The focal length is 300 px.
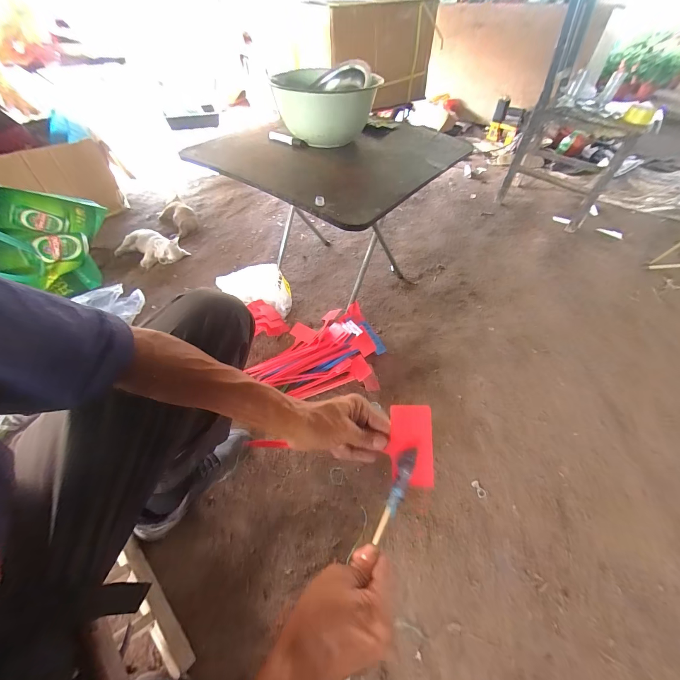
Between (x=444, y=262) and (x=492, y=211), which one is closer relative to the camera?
(x=444, y=262)

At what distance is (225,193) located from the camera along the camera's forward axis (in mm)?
1659

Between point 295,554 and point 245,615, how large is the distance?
127 mm

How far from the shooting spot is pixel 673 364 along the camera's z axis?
95.2 cm

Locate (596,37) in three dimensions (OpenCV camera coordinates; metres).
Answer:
(1.308, -1.537, 1.502)

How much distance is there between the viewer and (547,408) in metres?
0.840

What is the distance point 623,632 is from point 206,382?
87.0 centimetres

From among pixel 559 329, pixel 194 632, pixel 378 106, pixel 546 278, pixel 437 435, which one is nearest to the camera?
pixel 194 632

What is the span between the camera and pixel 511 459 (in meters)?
0.748

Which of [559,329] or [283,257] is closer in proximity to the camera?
[559,329]

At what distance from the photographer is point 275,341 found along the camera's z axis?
0.968 metres

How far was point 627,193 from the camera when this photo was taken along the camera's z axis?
165.6 cm

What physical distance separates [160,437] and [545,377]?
101.6 centimetres

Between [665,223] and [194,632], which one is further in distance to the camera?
[665,223]

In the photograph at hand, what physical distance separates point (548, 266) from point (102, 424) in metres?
1.519

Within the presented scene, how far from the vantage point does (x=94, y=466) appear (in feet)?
1.231

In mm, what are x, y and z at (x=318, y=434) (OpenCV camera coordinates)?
(-24, 106, 329)

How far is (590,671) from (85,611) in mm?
797

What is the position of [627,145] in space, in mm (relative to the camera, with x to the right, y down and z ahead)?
(1082, -731, 1112)

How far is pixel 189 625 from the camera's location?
1.776 ft

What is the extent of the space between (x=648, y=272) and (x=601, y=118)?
2.061ft

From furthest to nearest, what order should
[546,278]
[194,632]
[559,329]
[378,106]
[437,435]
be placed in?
[378,106], [546,278], [559,329], [437,435], [194,632]

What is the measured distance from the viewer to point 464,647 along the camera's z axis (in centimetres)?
53.2
